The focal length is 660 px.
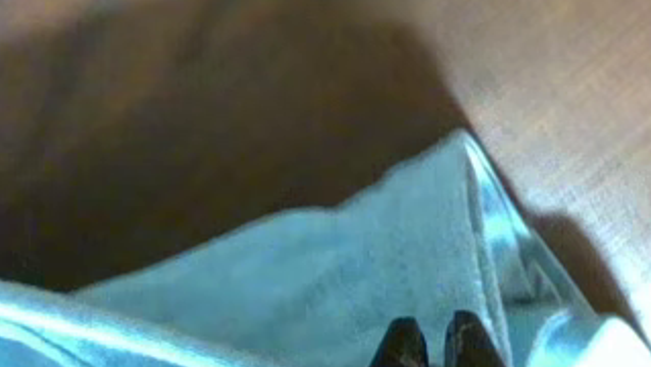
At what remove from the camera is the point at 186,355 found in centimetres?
17.9

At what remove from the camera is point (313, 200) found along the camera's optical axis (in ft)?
0.586

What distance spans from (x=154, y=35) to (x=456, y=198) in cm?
8.4

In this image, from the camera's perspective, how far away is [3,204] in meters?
0.189

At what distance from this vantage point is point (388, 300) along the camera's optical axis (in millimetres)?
171

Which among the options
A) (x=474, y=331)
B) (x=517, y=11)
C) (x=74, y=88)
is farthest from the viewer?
(x=74, y=88)

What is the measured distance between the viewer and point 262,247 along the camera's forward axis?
181 mm

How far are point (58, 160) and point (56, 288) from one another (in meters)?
0.037

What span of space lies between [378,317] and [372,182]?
1.37 inches

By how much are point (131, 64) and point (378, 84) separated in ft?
0.202

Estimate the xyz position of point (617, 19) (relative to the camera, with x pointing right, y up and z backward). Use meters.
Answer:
(0.072, 0.041, -0.153)

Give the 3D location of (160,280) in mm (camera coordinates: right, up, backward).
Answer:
(-43, -25, -189)

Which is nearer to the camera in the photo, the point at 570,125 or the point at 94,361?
the point at 570,125

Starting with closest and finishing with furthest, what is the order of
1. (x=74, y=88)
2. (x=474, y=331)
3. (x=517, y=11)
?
(x=474, y=331), (x=517, y=11), (x=74, y=88)

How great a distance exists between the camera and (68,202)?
7.35 inches

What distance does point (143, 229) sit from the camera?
18.7 cm

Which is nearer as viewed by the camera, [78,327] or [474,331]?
[474,331]

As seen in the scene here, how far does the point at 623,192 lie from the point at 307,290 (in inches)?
3.45

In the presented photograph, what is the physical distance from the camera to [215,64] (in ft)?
0.556

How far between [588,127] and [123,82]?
119mm

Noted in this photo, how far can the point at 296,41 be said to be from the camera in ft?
0.541

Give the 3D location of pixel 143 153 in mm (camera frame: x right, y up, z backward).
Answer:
(-46, 8, -180)

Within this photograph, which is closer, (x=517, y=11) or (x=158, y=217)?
(x=517, y=11)
